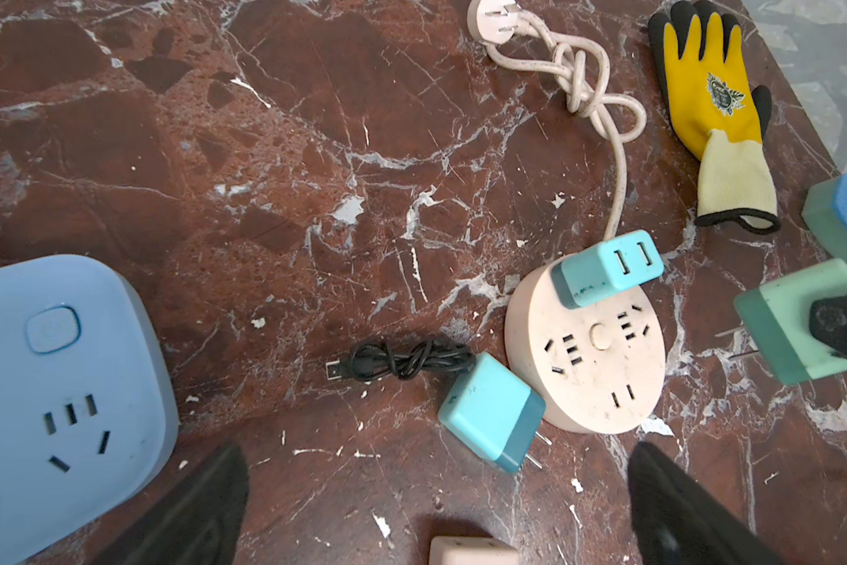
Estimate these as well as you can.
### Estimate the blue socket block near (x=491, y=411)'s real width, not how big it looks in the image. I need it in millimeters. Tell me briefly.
The span of the blue socket block near (x=491, y=411) from edge to edge is 49 mm.

